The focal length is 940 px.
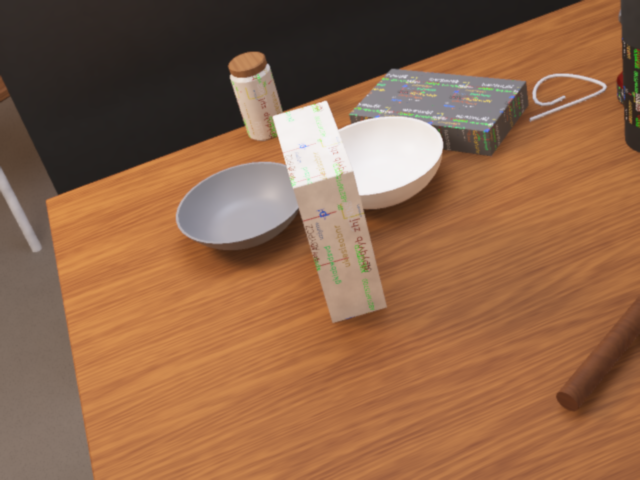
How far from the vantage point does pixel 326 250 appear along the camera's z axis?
1.055 m

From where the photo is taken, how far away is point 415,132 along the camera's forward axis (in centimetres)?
133.5

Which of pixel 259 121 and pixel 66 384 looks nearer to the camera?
pixel 259 121

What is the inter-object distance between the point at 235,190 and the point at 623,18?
0.570 meters

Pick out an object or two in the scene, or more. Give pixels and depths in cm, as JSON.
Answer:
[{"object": "box", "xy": [449, 106], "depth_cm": 136.4}]

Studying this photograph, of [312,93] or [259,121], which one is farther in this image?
[312,93]

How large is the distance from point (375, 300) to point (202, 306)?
0.233 meters

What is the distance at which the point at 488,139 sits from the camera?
4.262ft

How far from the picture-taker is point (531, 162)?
4.211 ft

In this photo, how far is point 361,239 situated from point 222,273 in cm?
26.2

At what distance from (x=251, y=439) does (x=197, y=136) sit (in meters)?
0.918

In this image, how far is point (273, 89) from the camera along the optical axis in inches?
57.06

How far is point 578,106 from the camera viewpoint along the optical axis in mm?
1366

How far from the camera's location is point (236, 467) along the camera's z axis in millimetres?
978

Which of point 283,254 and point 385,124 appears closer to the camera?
point 283,254

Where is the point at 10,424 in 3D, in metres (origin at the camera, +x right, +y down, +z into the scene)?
(-0.693, 0.413, 2.106)

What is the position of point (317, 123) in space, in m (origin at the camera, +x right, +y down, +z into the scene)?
(-0.003, -0.135, 1.094)

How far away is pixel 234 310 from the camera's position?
1.178 metres
